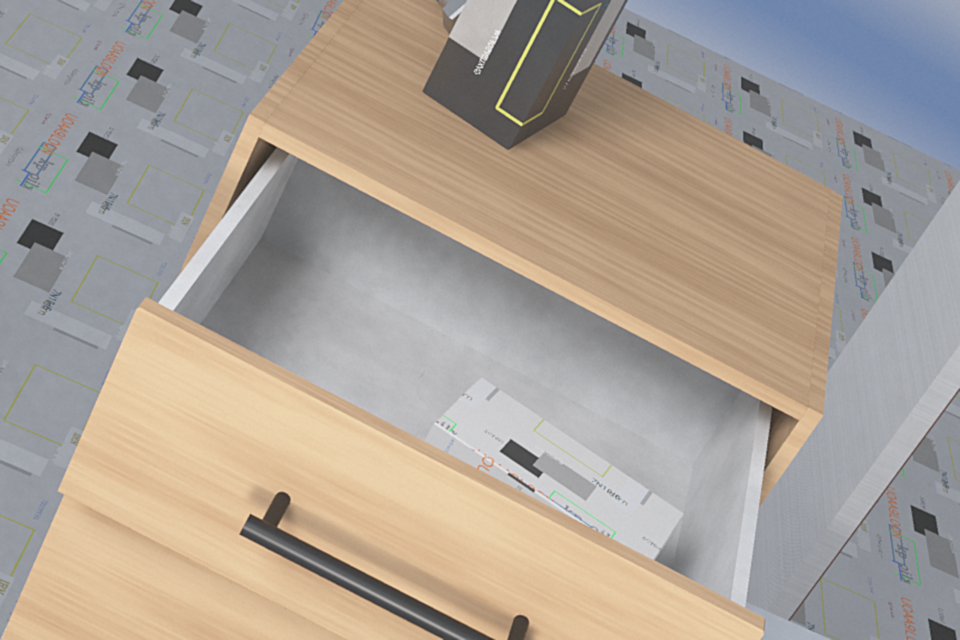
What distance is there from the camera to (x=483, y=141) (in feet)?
3.701

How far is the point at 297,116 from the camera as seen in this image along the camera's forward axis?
3.452 ft

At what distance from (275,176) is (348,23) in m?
0.148

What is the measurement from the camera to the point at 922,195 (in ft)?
18.271

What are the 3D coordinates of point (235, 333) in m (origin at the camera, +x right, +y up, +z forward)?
(-0.140, -0.008, 1.093)

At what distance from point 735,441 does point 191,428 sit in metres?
0.356

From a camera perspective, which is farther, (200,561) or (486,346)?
(486,346)

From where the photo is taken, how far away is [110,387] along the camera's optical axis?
89.1 centimetres

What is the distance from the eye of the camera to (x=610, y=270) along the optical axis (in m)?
1.070

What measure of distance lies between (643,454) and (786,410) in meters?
0.152

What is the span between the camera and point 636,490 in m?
1.015

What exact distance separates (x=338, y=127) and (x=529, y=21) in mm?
130

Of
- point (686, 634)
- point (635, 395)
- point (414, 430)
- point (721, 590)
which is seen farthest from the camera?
point (635, 395)

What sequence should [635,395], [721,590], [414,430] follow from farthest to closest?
[635,395], [414,430], [721,590]

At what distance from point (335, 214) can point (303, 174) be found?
0.031 metres

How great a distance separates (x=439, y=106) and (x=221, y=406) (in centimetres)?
32.1

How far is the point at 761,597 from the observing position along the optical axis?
9.280ft

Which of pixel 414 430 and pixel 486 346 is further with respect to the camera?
pixel 486 346

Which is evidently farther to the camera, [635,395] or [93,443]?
[635,395]

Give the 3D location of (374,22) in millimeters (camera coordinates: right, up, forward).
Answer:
(-66, 186, 1193)

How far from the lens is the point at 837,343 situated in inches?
179.88

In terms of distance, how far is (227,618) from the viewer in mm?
975

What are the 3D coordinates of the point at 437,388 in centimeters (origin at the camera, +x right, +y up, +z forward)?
(-2.5, -4.1, 113.8)
